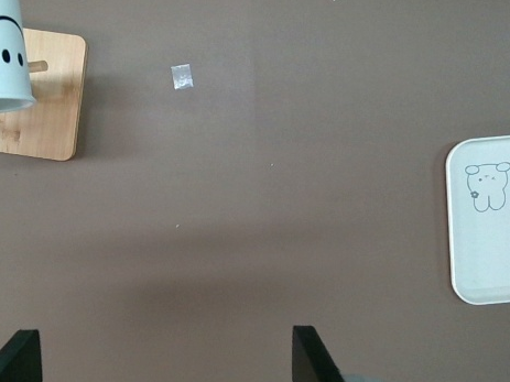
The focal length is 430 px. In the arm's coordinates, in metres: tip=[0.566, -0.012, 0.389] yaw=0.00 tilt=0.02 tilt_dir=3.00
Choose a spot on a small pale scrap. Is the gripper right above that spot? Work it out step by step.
Small pale scrap: at (182, 76)
Where the gripper would land: (194, 198)
Error right in the image: about -0.013 m
Error up in the image: about 0.157 m
Image right, in the arm's axes = (cos(yaw), sin(yaw)) = (cos(0.00), sin(0.00)) = (1.000, 0.000)
Image up, in the arm's axes = (-sin(yaw), cos(yaw)) = (0.000, 1.000)
Move = error right * image right + error up * image up = -0.013 * (1.000, 0.000) + 0.157 * (0.000, 1.000) = (-0.013, 0.157) m
Target = tip + move = (0.566, -0.012) + (-0.013, 0.157) = (0.553, 0.145) m
Distance to move = sqrt((-0.013)^2 + 0.157^2) = 0.158 m
Lined up (within 0.02 m)? 0.158 >= 0.02, so no
